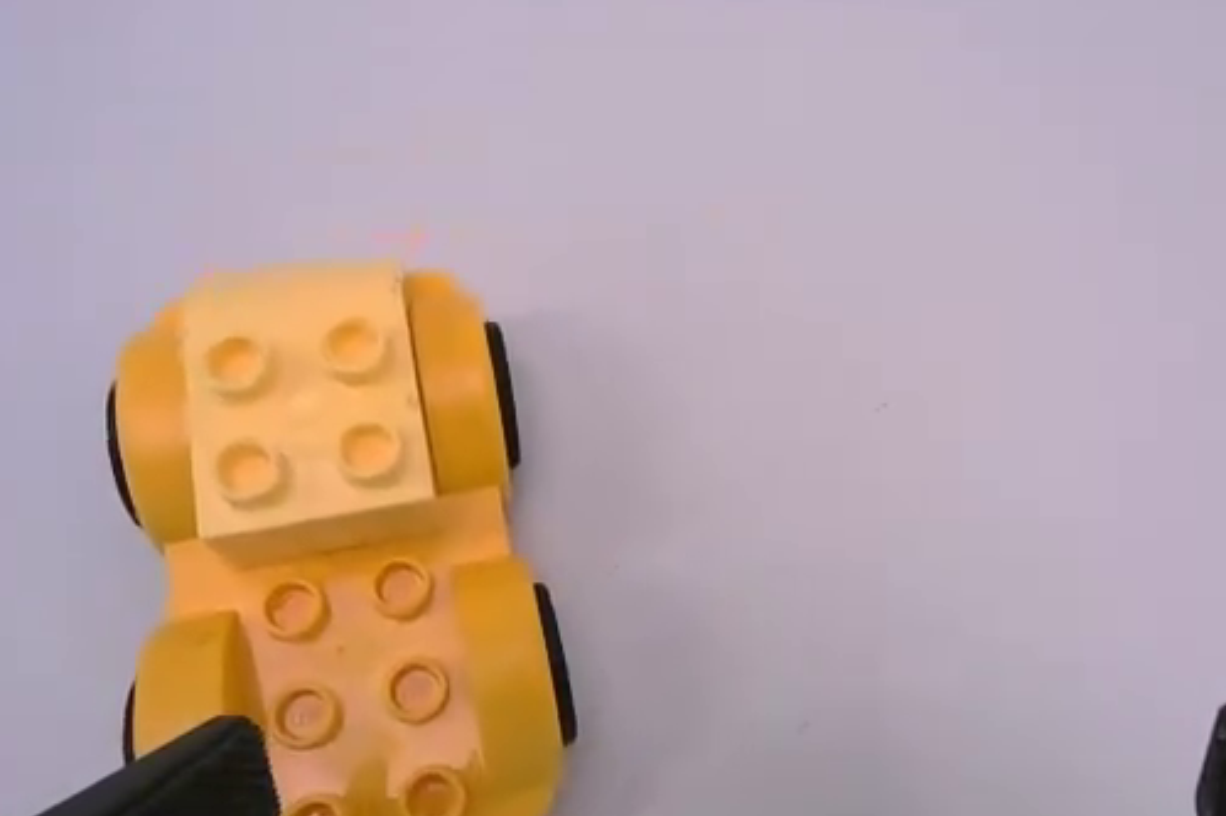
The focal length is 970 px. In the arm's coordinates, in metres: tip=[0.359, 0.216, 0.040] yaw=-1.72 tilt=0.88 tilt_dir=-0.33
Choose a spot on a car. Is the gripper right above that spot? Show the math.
Car: pixel (313, 419)
Spot straight below the gripper: (639, 790)
Gap right in the image ≈ -0.054 m
Gap up in the image ≈ 0.048 m
Image right, in the arm's axes = (cos(yaw), sin(yaw)) = (cos(-1.72), sin(-1.72)) = (-0.149, -0.989)
Image up, in the arm's axes = (-sin(yaw), cos(yaw)) = (0.989, -0.149)
Move = gap right × image right + gap up × image up = -0.054 × (-0.149, -0.989) + 0.048 × (0.989, -0.149) = (0.056, 0.046) m
New position = tip + move = (0.359, 0.216) + (0.056, 0.046) = (0.415, 0.262) m
Distance to move = √(0.056² + 0.046²) = 0.072 m
Lined up (within 0.02 m)? 0.072 ≥ 0.02, so no
